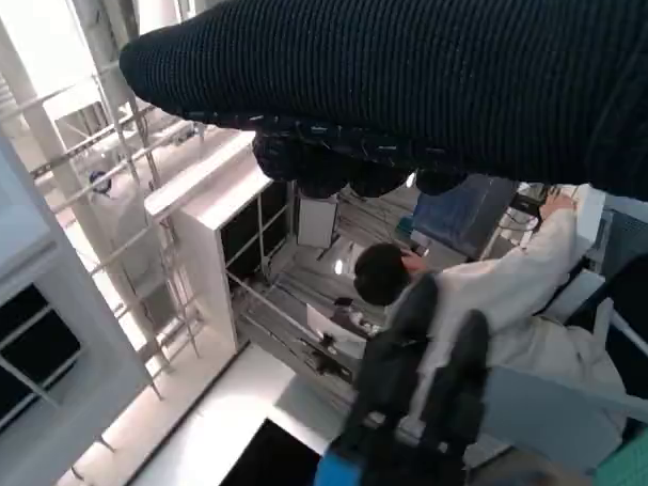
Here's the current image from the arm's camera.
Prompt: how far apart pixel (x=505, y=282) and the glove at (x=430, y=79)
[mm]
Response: Straight line: 939 mm.

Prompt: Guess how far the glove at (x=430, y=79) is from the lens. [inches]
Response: Around 2.4 in.

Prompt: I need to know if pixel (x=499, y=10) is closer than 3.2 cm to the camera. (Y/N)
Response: N

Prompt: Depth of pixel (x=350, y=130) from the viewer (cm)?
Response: Depth: 7.0 cm.

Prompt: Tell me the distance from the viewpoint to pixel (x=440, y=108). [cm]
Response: About 6.2 cm from the camera.

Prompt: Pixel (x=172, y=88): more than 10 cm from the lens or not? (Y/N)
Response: N

